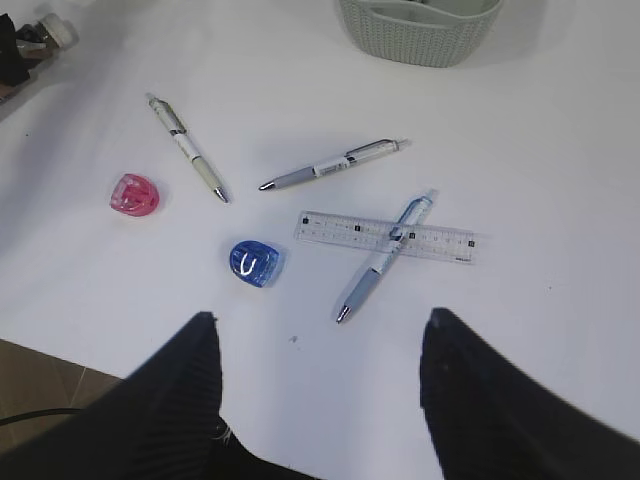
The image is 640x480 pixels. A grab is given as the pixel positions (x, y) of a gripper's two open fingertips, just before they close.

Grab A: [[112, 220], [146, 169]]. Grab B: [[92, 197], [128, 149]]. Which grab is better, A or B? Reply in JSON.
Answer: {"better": "A", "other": "misses"}

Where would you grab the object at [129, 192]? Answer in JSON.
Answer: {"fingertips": [[116, 224], [158, 175]]}

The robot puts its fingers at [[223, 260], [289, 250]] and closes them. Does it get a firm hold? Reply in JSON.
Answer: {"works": true}

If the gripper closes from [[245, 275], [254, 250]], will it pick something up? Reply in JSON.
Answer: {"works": false, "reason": "too_narrow"}

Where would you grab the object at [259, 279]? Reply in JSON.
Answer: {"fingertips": [[231, 287], [279, 238]]}

